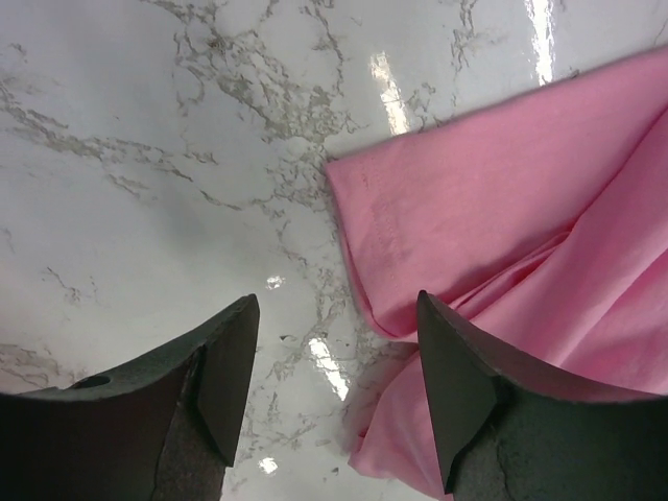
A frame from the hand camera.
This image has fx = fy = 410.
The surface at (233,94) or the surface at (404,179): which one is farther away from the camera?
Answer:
surface at (404,179)
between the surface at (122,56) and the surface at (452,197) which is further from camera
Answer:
surface at (452,197)
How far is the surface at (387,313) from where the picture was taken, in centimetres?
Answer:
20.0
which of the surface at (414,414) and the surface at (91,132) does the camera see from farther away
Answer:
surface at (414,414)
